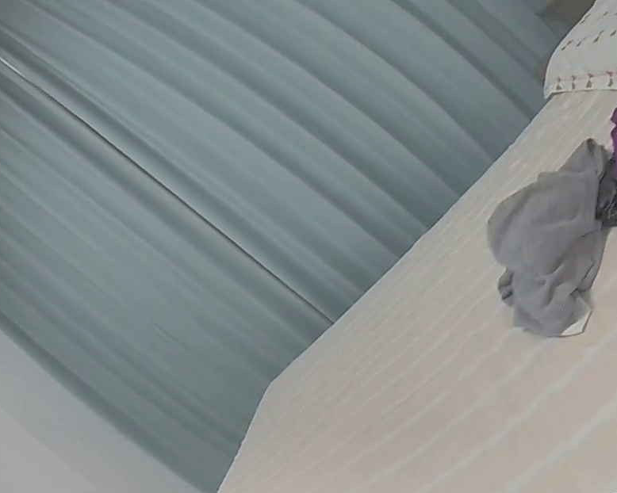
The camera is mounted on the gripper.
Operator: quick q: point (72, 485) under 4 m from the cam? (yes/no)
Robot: Yes.
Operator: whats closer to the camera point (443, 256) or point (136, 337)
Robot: Point (443, 256).
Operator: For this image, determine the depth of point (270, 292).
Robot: Approx. 1.89 m.
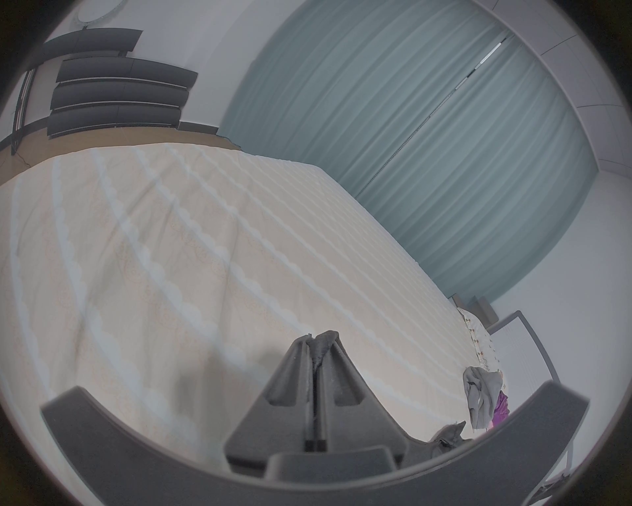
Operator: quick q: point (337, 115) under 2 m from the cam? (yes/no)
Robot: Yes.
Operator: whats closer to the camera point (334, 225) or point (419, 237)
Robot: Point (334, 225).
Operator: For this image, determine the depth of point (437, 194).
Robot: Approx. 1.07 m.
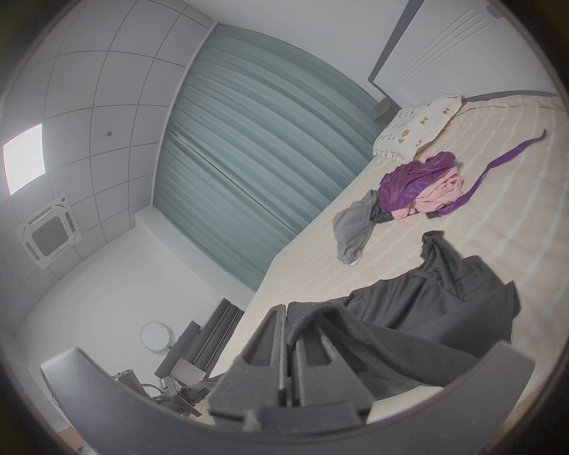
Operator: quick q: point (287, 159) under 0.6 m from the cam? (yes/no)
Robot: No.
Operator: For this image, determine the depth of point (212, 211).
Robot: Approx. 2.18 m.
